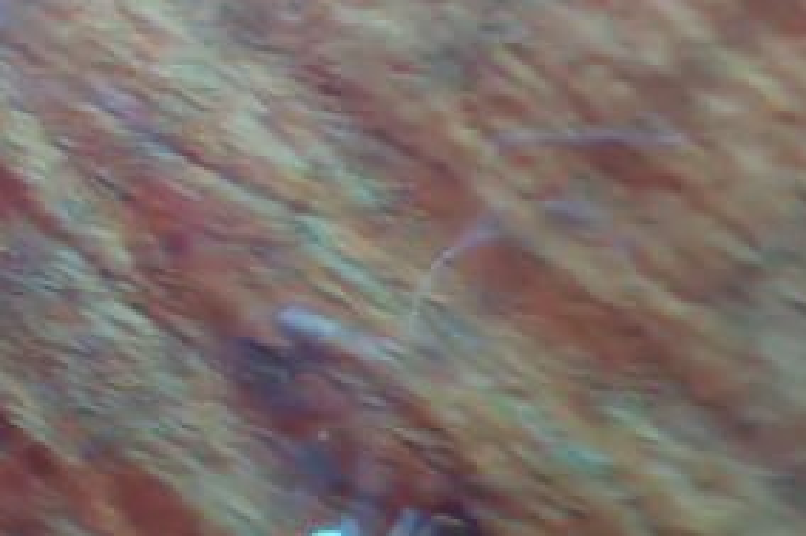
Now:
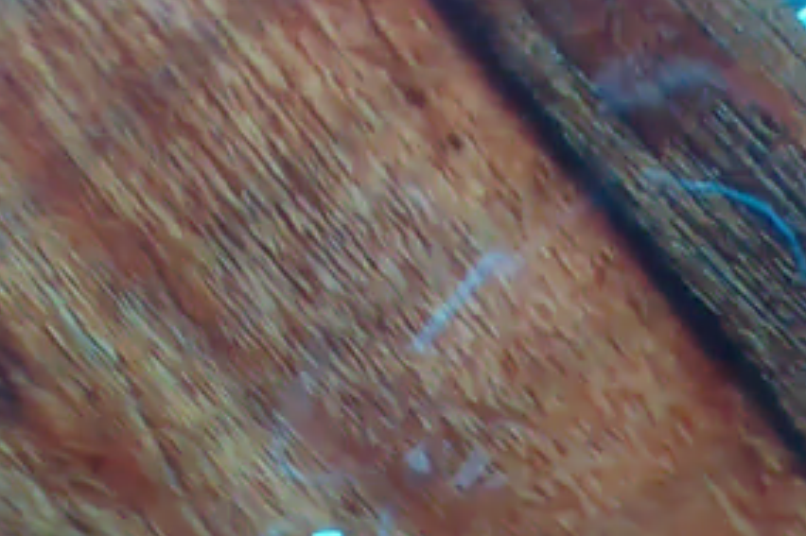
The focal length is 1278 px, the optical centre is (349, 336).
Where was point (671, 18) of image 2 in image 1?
out of view
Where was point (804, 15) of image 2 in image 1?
out of view
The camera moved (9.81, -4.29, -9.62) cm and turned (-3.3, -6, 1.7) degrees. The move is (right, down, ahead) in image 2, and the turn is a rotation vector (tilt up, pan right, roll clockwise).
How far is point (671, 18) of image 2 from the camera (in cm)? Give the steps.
Same point in image 1: out of view, so can't triangulate
Depth by eye ≈ 32.5 cm
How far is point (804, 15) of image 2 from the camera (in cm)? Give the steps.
Same point in image 1: out of view, so can't triangulate
Depth by eye ≈ 31.8 cm
